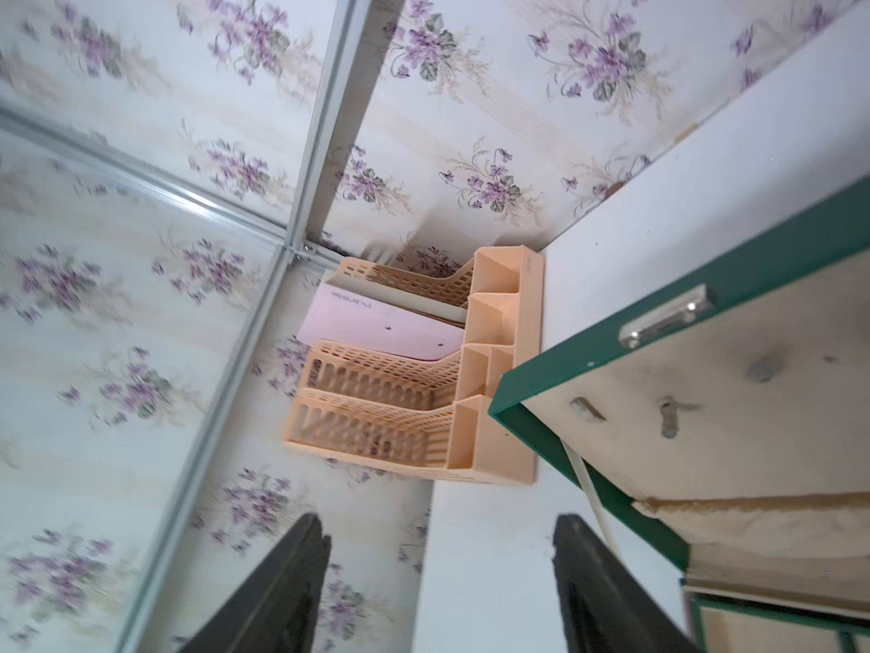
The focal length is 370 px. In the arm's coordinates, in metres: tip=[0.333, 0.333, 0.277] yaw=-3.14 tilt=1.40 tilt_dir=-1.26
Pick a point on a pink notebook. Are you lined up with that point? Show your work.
Pink notebook: at (347, 318)
Going straight down, the gripper lands at: (832, 611)
Error right in the picture ≈ -0.296 m
Error up in the picture ≈ 0.336 m
Picture right, in the arm's axes = (cos(yaw), sin(yaw)) = (cos(-3.14), sin(-3.14)) = (-1.000, -0.002)
Picture up, in the arm's axes = (-sin(yaw), cos(yaw)) = (0.002, -1.000)
Move = error right * picture right + error up * picture up = -0.296 * (-1.000, -0.002) + 0.336 * (0.002, -1.000) = (0.297, -0.335) m
Target = tip + move = (0.333, 0.333) + (0.297, -0.335) = (0.630, -0.002) m
Distance to move = sqrt(0.297^2 + (-0.335)^2) = 0.448 m
Lined up (within 0.02 m)? 0.448 >= 0.02, so no
